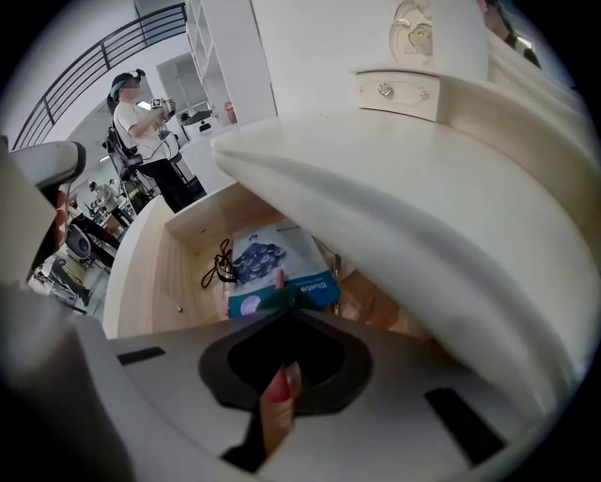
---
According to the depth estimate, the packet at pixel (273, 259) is 0.174 metres from the camera.
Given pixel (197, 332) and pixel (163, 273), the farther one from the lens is pixel (163, 273).
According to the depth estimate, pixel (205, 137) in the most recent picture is 0.589 metres from the camera.
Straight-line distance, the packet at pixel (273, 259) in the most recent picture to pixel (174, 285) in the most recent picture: 0.121 metres.
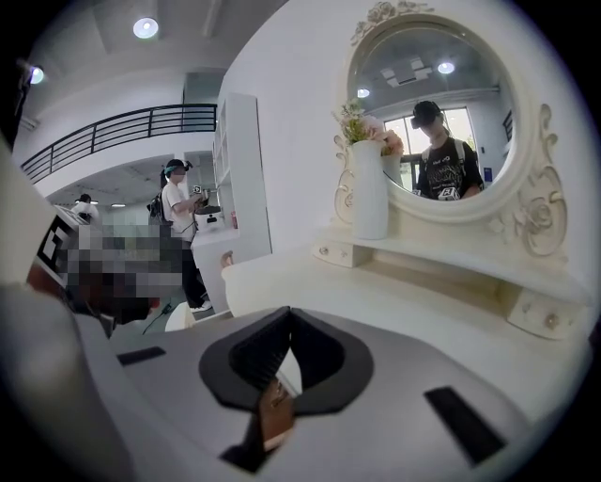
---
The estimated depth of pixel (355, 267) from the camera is 0.383 metres.
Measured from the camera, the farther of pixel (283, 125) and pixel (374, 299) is pixel (283, 125).
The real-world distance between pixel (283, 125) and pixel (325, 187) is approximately 0.501 metres.
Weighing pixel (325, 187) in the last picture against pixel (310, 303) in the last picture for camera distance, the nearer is pixel (310, 303) in the last picture.
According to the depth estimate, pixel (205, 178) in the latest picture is 2.707 metres from the camera.
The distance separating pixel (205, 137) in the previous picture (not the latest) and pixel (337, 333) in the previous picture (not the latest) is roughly 0.945 metres.
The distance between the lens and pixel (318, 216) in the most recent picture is 0.634 metres.
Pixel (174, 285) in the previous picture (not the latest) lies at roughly 0.126 metres from the camera.
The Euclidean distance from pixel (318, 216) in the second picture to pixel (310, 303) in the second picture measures 0.441 metres.
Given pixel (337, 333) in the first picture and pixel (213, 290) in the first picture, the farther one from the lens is pixel (213, 290) in the first picture.
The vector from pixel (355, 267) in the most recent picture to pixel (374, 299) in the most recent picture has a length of 0.140 metres.
